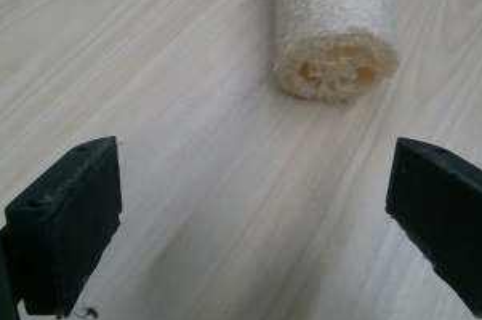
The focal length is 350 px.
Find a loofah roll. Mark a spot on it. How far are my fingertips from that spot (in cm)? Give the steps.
Where the fingertips would meet: pixel (255, 154), depth ≈ 11.2 cm
Loofah roll: pixel (335, 21), depth ≈ 12.2 cm
Forward = object depth - fingertip depth = 12.2 - 11.2 = 1.0 cm
Right of the fingertips ≈ 2.9 cm
Down from the fingertips ≈ -4.6 cm
Distance = √(forward² + right² + down²) = √(1.0² + 2.9² + (-4.6)²) = 5.5 cm
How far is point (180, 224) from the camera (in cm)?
12.9
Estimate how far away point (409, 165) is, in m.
0.086
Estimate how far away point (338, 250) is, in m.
0.126
